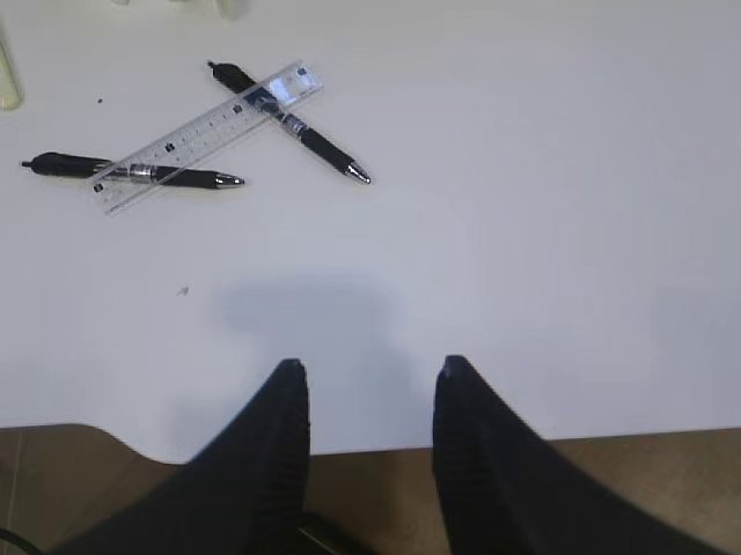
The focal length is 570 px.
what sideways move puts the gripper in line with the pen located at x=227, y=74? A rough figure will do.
9 cm to the left

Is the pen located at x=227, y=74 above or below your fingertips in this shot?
above

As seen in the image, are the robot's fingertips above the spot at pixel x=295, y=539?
yes

